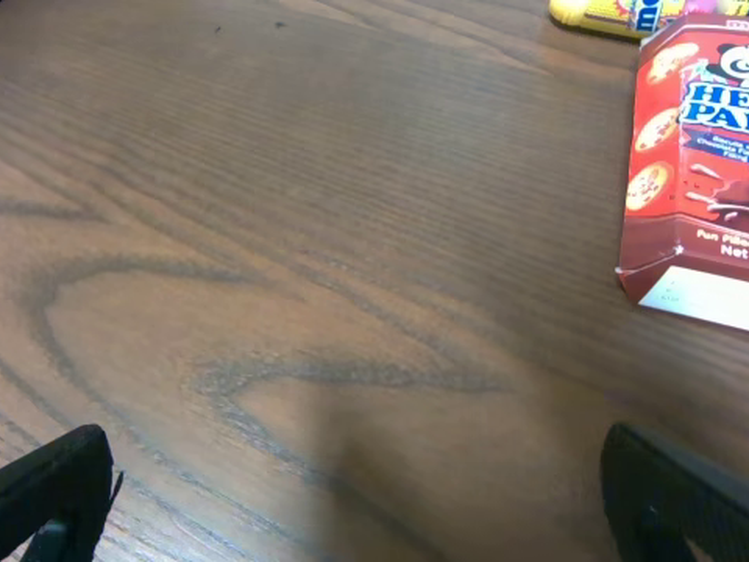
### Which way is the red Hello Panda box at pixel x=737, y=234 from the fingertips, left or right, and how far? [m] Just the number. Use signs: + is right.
0.132

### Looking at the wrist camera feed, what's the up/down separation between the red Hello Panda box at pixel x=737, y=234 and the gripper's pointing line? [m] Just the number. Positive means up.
0.013

